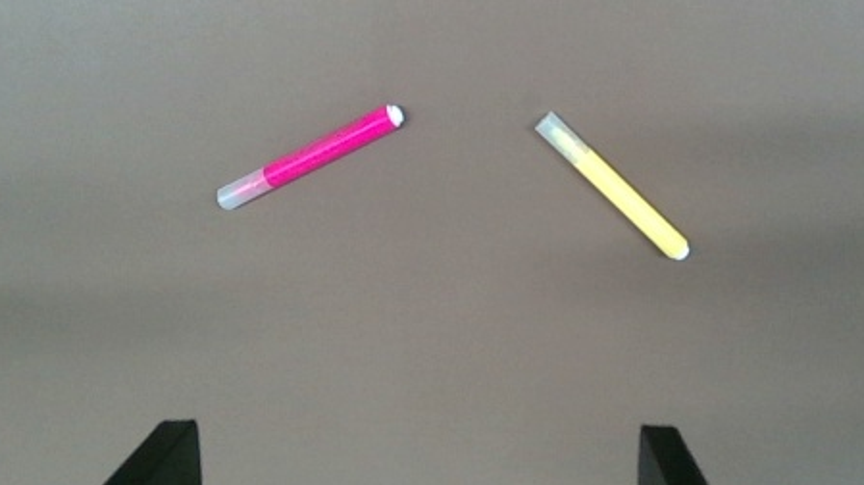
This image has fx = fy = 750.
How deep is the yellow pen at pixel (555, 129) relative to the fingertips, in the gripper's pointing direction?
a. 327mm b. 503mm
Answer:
a
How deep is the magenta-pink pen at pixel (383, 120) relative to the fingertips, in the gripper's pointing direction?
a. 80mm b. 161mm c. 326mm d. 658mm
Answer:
c
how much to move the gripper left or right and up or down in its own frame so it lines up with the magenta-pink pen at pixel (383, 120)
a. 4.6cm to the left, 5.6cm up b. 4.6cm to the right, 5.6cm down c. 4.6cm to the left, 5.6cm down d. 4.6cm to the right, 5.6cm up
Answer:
a
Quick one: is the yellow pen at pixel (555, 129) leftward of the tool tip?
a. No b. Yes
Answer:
a
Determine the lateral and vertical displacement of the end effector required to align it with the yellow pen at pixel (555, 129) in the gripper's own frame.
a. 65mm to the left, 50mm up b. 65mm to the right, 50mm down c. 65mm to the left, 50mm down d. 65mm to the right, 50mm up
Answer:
d
